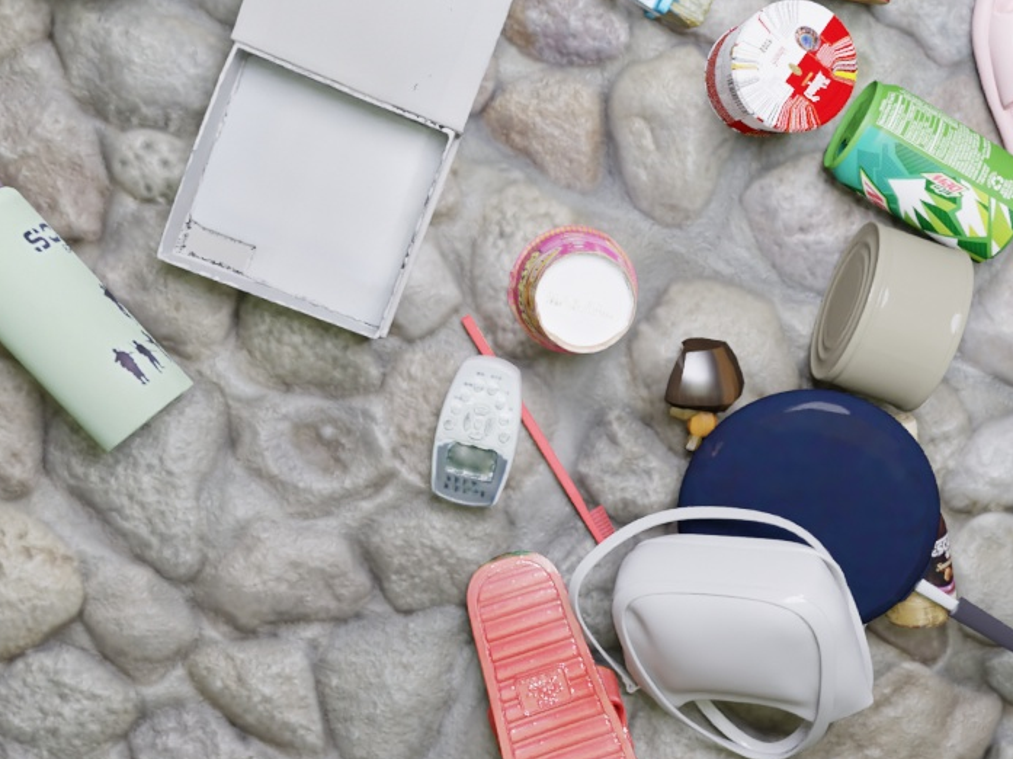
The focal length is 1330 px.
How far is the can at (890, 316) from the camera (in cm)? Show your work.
Edge pixels: (920, 237), (865, 396)
True span ≈ 12.5 cm
Apparent span = √((920 − 865)² + (396 − 237)²) = 168 px
Distance from the camera = focal length × true span / apparent span = 1330 × 12.5 / 168 = 99.0 cm
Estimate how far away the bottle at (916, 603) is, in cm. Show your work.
Edge pixels: (912, 414), (910, 629)
True span ≈ 17.0 cm
Apparent span = √((912 − 910)² + (629 − 414)²) = 215 px
Distance from the camera = focal length × true span / apparent span = 1330 × 17.0 / 215 = 105.2 cm
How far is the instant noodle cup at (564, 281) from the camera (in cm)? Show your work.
Edge pixels: (507, 288), (637, 288)
True span ≈ 9.3 cm
Apparent span = 637 − 507 = 130 px
Distance from the camera = focal length × true span / apparent span = 1330 × 9.3 / 130 = 95.1 cm
